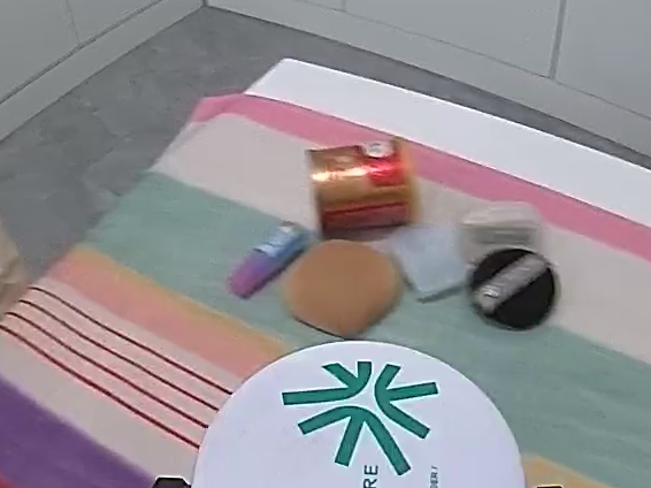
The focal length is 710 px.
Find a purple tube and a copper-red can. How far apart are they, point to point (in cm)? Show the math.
Purple tube: at (266, 259), depth ~ 42.5 cm
Copper-red can: at (358, 184), depth ~ 42.0 cm
Gap in the image plane ~ 7.1 cm
Depth gap = 42.5 - 42.0 = 0.5 cm
Total distance = sqrt(gap in the image plane**2 + depth gap**2) = sqrt(7.1**2 + 0.5**2) = 7.1 cm
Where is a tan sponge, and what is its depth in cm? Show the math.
Location: (344, 288)
Edges: (304, 325), (380, 249)
Span in the image = sqrt((380 - 304)**2 + (325 - 249)**2) = 107 px
Real span ~ 6.4 cm
Distance = focal length * real span / span in the image = 710 * 6.4 / 107 = 42.5 cm
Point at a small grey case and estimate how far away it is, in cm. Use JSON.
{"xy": [499, 225], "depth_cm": 41.4}
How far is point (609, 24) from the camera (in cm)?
105.4
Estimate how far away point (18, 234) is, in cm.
113.4
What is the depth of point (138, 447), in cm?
36.4
